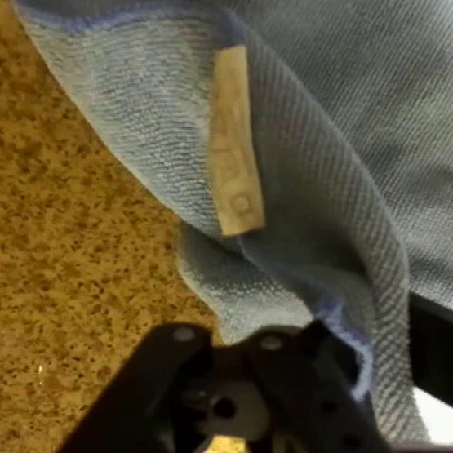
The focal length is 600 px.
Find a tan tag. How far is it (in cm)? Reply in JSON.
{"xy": [230, 149], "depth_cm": 16.0}
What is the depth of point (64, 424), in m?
0.292
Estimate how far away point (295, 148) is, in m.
0.155
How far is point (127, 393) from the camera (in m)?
0.105
